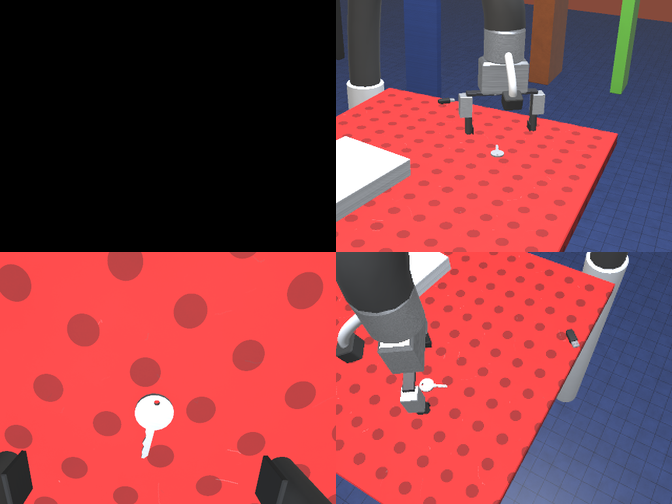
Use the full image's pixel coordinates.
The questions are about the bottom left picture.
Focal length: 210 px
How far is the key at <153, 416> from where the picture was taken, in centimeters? 14.1 cm.
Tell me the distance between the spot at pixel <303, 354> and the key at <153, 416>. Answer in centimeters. 10.2 cm.
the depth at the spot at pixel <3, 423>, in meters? 0.136 m.
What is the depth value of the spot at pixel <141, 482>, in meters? 0.162 m.
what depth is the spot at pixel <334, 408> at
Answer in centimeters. 15.5 cm.
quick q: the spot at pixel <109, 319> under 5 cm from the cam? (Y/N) N.
